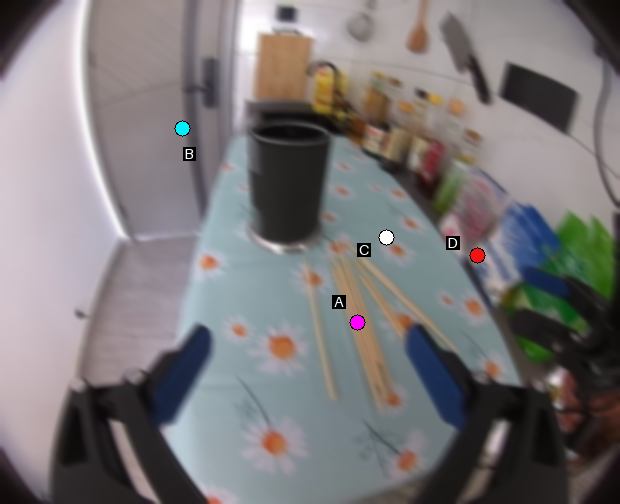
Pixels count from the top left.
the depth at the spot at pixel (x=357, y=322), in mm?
279 millimeters.

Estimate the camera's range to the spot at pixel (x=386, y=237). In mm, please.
402 millimeters.

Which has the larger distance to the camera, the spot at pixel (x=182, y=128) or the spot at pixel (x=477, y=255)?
The spot at pixel (x=182, y=128).

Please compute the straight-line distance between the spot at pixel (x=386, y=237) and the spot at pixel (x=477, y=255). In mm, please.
175 millimeters.

